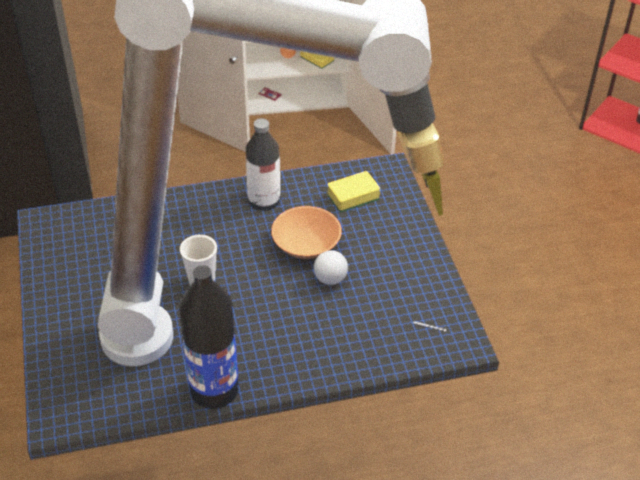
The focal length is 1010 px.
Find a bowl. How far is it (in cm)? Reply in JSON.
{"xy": [306, 232], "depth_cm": 211.1}
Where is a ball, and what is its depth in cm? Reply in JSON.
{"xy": [330, 267], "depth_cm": 196.8}
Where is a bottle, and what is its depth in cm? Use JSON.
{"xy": [263, 168], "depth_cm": 207.6}
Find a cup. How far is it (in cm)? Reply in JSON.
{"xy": [198, 254], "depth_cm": 199.0}
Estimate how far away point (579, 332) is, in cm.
316.0
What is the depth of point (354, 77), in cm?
380.7
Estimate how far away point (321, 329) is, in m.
1.933
